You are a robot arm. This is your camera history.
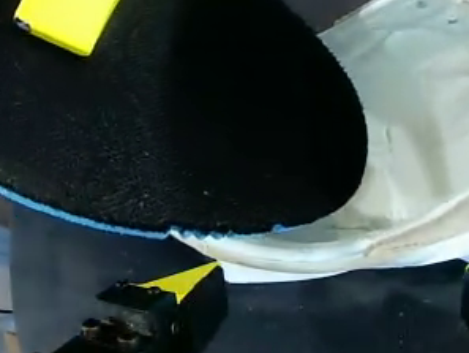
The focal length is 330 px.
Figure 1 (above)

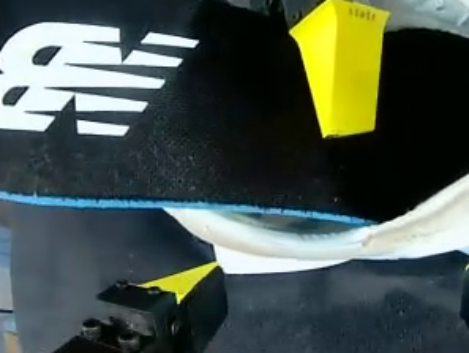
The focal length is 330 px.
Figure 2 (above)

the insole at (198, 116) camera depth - 3.1 in
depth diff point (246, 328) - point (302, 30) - 3.9 in
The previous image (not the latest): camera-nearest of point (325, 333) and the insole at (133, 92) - The insole at (133, 92)
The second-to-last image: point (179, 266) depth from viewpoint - 8.3 in
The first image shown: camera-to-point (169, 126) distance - 2.9 in
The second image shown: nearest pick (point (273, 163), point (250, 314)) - Point (273, 163)
